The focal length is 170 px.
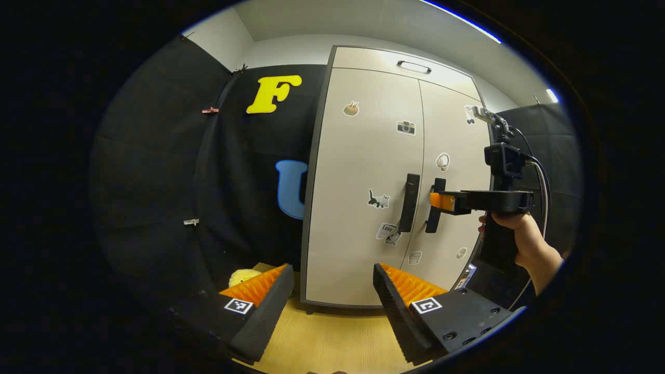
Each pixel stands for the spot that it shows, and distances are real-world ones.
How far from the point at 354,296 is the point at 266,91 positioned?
3.745 ft

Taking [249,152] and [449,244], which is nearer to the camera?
[449,244]

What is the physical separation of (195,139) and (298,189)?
662mm

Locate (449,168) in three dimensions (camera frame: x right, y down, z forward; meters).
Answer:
(0.302, -0.063, 0.344)

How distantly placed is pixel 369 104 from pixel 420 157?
19.7 centimetres

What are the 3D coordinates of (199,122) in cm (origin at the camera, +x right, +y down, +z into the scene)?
(-71.1, -41.4, 61.4)

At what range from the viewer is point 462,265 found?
348 millimetres

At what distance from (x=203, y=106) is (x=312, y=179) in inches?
33.84

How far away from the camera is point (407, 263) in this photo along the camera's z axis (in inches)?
14.48

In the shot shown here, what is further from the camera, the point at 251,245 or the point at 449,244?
the point at 251,245

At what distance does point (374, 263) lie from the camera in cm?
38.8

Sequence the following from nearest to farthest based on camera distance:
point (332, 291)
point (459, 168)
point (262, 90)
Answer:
point (459, 168)
point (332, 291)
point (262, 90)

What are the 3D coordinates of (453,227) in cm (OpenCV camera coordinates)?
(33.0, 11.5, 34.8)

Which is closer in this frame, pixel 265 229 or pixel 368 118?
pixel 368 118

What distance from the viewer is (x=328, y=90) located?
0.364 meters

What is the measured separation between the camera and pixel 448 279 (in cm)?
35.4

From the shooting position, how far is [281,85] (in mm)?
743

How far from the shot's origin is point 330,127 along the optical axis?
369 mm

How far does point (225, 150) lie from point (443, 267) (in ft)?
3.588

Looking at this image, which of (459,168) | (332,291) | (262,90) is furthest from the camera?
(262,90)

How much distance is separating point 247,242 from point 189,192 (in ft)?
1.502

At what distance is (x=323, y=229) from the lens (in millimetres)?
390

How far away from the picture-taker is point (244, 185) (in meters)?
0.773
